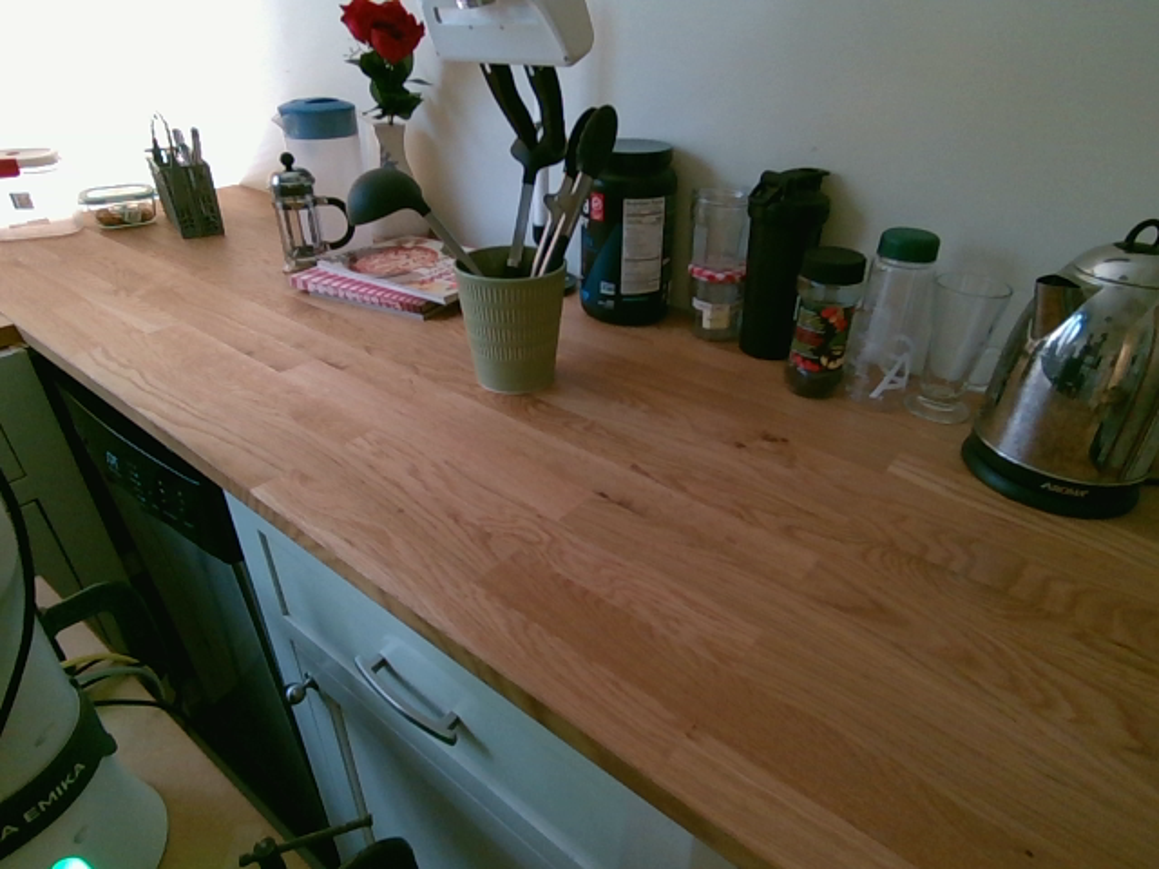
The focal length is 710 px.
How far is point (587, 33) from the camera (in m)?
0.623
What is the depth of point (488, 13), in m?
0.651
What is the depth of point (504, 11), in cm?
63.6
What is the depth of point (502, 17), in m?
0.642
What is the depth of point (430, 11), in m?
0.698
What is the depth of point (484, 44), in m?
0.681
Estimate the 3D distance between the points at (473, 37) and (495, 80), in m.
0.047
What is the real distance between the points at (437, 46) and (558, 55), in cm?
17.6
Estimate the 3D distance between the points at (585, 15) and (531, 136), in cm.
16.0
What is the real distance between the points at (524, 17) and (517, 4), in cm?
1.1
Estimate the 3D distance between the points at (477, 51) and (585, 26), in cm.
13.1
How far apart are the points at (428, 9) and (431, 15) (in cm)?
0.6
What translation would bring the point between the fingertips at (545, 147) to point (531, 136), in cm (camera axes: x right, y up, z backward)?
-1.5, 1.0, 0.4
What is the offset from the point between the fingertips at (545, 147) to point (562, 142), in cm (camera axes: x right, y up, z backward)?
1.8, 0.1, 1.3
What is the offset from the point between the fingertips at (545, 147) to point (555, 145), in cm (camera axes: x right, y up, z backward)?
1.0, -0.6, 1.9
